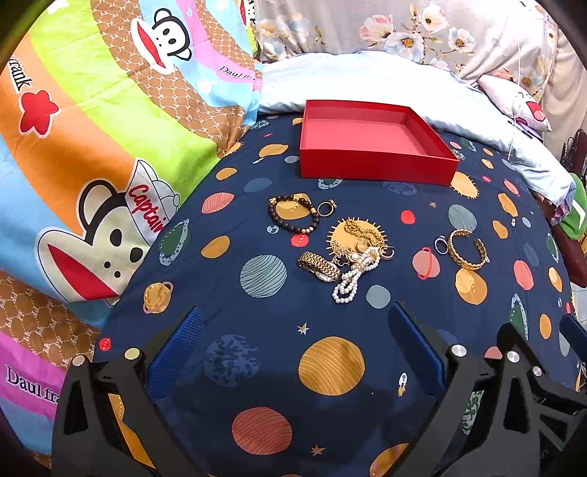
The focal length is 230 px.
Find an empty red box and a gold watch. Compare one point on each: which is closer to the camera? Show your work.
Empty red box: at (374, 165), depth ≈ 28.3 cm
Gold watch: at (319, 266), depth ≈ 21.4 cm
Comparison: 21.4 < 28.3
Answer: gold watch
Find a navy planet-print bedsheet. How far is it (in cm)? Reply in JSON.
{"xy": [264, 312], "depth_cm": 20.0}
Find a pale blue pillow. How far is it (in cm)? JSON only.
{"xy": [367, 81], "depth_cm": 58.3}
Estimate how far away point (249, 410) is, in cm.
14.1
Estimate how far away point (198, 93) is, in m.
0.40
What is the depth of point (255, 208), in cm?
28.2
